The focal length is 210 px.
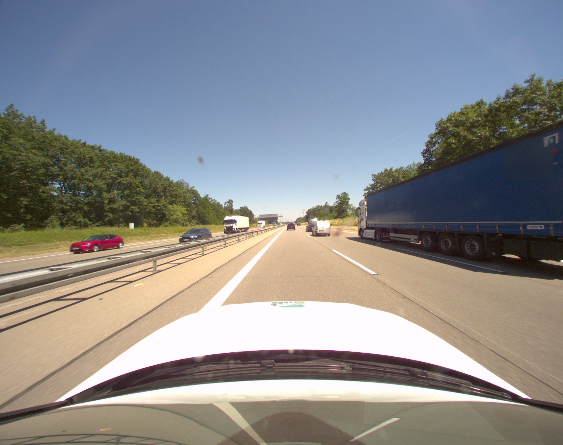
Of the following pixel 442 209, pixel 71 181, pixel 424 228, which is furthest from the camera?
pixel 71 181

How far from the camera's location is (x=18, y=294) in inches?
126

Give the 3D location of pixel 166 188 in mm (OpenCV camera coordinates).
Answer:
(-38025, -10246, 67386)

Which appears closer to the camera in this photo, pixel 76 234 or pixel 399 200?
pixel 399 200

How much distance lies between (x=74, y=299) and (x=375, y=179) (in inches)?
2354

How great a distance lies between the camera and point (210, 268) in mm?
7443

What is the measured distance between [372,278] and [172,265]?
716 centimetres

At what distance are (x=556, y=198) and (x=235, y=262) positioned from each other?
32.0 ft

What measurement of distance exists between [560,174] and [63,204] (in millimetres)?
54919

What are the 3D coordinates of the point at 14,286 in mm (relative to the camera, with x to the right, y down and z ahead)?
(-4019, 947, 3124)

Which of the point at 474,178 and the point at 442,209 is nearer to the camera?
the point at 474,178

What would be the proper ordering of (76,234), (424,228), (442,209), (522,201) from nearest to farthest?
(522,201) → (442,209) → (424,228) → (76,234)

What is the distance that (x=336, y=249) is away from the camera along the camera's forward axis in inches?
472

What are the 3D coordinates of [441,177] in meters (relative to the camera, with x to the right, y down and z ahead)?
(7.14, -1.98, 9.65)

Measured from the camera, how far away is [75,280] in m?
4.03

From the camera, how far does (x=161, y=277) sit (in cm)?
629

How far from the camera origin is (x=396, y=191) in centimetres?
1355

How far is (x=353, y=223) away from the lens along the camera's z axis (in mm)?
52479

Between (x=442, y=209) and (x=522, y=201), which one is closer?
(x=522, y=201)

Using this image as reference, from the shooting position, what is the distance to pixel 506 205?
6728 mm

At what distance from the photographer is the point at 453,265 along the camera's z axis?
7172 millimetres

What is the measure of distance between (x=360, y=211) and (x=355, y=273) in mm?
14741

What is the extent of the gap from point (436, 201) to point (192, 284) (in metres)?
10.8
